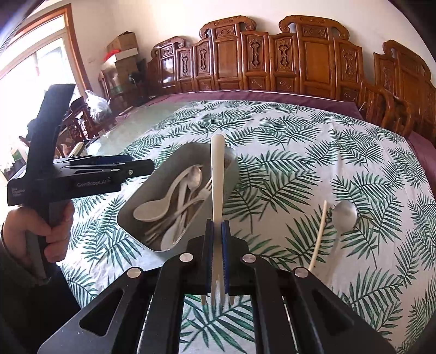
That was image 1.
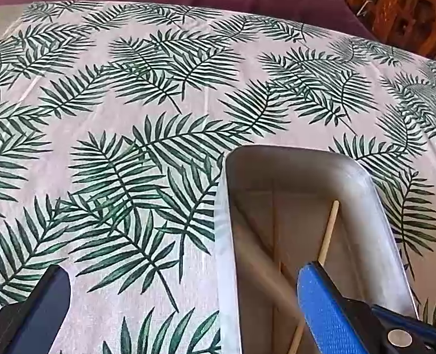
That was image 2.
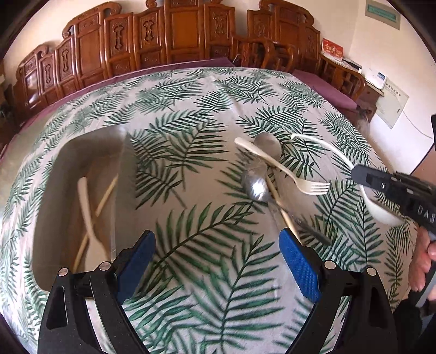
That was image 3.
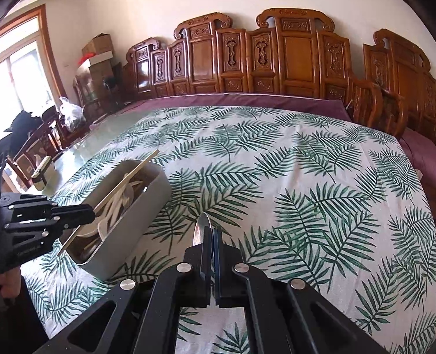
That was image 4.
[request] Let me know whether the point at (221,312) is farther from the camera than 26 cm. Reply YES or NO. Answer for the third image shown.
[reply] NO
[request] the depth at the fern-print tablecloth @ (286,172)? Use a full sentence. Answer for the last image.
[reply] Relative to the camera, the fern-print tablecloth @ (286,172) sits at a depth of 30.4 cm.
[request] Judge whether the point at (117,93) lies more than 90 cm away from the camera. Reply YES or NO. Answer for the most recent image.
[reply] YES
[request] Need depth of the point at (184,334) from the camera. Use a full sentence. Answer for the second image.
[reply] The point at (184,334) has a depth from the camera of 21.2 cm.
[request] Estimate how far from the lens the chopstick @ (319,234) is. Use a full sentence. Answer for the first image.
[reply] In camera coordinates, the chopstick @ (319,234) has a depth of 19.4 cm.
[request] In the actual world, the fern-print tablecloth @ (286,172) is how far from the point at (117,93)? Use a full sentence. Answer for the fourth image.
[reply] A straight line from the fern-print tablecloth @ (286,172) to the point at (117,93) would be 194.5 cm long.
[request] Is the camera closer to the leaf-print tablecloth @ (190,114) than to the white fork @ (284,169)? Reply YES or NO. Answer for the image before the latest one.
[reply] NO
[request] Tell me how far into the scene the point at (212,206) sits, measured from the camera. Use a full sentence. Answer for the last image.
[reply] From where the picture was taken, the point at (212,206) is about 27.3 cm away.
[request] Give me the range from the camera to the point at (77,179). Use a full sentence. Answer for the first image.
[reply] From the look of it, the point at (77,179) is 9.7 cm from the camera.
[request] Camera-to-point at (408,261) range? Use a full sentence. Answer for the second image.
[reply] The point at (408,261) appears at a camera distance of 28.3 cm.
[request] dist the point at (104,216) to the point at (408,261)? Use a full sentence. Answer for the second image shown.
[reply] The actual distance between the point at (104,216) and the point at (408,261) is close to 26.9 cm.
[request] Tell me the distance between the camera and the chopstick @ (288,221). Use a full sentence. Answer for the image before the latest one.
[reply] The chopstick @ (288,221) is at a depth of 17.2 cm.
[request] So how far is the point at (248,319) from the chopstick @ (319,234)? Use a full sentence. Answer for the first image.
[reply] The Euclidean distance from the point at (248,319) to the chopstick @ (319,234) measures 14.5 cm.
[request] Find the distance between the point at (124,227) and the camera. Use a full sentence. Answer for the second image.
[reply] The distance between the camera and the point at (124,227) comes out to 25.8 cm.
